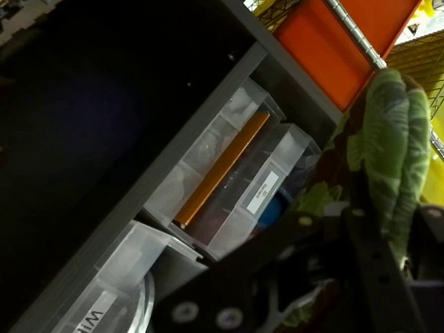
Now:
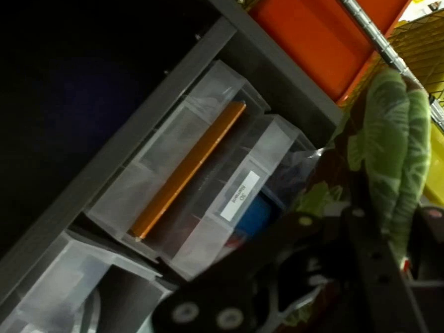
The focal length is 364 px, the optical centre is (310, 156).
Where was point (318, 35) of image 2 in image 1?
[328, 57]
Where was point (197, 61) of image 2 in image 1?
[238, 78]
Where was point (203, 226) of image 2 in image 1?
[233, 218]
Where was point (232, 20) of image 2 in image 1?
[264, 44]
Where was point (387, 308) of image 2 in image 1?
on the gripper
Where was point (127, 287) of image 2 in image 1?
[176, 265]
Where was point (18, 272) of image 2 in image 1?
[103, 245]
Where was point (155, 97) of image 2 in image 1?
[206, 106]
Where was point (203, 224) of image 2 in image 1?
[233, 216]
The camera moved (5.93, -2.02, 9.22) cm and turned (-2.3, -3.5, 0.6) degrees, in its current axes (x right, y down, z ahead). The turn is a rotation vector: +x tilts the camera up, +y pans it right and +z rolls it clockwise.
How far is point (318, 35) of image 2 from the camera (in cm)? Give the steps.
Same point in image 1: (328, 57)
Lens distortion: small
Without the rotation = (328, 57) rotated by (2.3, 3.5, -0.6) degrees = (350, 40)
Shift in x = 350 − 318 = 32 px
Pixels from centre = 350 − 310 = 40 px
Depth = (focal length × move right − pixels from centre × move ahead) / shift = (364 × 5.93 − 40 × 9.22) / 32 = (2158.52 − 368.8) / 32 = 1789.72 / 32 = 55.9 cm
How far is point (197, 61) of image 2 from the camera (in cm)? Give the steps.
Same point in image 1: (238, 78)
Lens distortion: small
Without the rotation = (238, 78) rotated by (2.3, 3.5, -0.6) degrees = (259, 64)
Shift in x = 259 − 197 = 62 px
Pixels from centre = 259 − 310 = -51 px
Depth = (focal length × move right − pixels from centre × move ahead) / shift = (364 × 5.93 − (-51) × 9.22) / 62 = (2158.52 − (-470.22)) / 62 = 2628.74 / 62 = 42.4 cm
